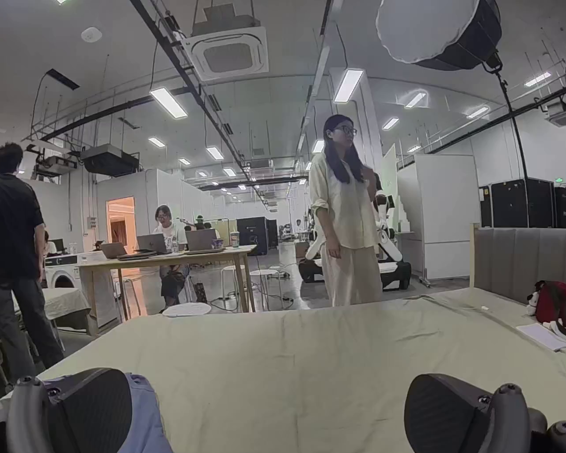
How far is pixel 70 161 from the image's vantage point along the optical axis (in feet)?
17.50

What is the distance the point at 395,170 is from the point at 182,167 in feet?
22.37

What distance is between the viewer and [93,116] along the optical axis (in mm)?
3994

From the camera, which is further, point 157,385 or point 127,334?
point 127,334

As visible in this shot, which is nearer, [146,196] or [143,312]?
[143,312]

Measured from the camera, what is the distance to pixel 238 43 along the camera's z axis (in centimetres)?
260.4

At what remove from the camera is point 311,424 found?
0.41 metres

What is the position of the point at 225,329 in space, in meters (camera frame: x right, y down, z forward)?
(-0.244, 0.436, 0.984)

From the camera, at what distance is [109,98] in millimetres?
4561

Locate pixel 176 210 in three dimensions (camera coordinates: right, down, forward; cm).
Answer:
(-326.5, -54.4, 734.0)

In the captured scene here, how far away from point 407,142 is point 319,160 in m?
6.74

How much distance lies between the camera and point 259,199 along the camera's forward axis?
8.57 m

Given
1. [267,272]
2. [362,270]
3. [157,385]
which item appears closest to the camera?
[157,385]

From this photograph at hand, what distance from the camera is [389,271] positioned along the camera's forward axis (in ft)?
9.58

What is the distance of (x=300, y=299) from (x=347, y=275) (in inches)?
60.37

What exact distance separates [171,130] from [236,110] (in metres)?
2.08

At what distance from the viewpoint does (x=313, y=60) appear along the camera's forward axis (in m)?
5.17

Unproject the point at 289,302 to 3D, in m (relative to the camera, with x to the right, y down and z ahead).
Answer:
(0.085, 0.909, 2.902)

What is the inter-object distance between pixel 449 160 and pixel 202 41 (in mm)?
3535

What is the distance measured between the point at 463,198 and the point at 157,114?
739.7 cm

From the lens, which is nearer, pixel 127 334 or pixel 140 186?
pixel 127 334

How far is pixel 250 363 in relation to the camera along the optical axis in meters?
0.69

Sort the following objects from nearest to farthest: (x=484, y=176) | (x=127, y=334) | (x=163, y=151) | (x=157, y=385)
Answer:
(x=157, y=385) < (x=127, y=334) < (x=484, y=176) < (x=163, y=151)
